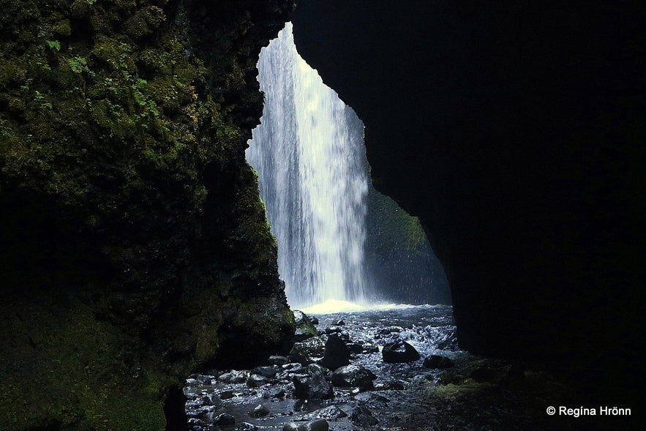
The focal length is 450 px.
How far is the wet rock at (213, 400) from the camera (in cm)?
751.4
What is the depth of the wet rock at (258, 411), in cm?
671.5
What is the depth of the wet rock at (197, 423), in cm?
617.6
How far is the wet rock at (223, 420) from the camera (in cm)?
619.9
